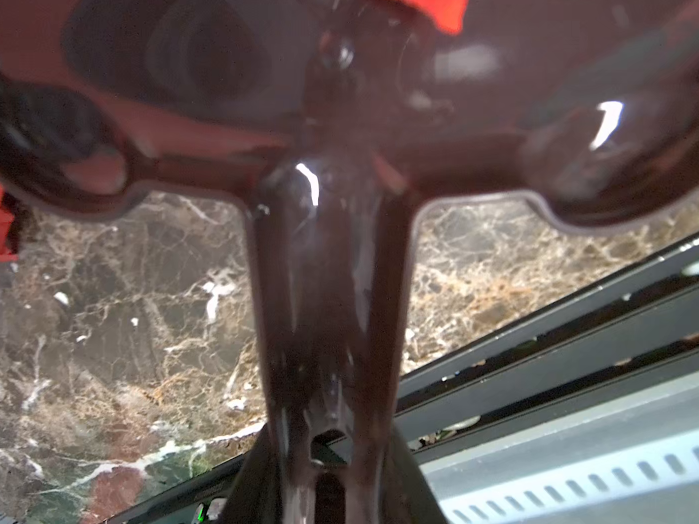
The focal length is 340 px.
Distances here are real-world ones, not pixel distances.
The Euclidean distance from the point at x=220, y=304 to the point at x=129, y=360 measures 0.072 meters.
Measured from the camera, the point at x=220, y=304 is 0.149 meters away.
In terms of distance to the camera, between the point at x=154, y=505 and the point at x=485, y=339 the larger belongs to the point at x=154, y=505.
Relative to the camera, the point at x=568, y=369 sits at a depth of 0.150 meters.
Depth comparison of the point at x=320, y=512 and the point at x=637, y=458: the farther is the point at x=637, y=458.
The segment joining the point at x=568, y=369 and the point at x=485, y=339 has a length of 0.037 meters.
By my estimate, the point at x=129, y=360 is 0.176 meters from the camera.
